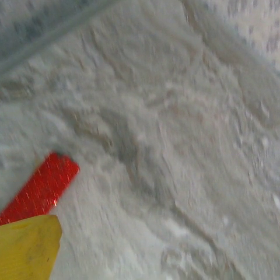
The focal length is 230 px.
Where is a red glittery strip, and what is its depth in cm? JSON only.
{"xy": [37, 189], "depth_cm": 23.2}
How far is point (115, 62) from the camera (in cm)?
35.5
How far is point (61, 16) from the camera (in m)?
0.360
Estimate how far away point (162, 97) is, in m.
0.368
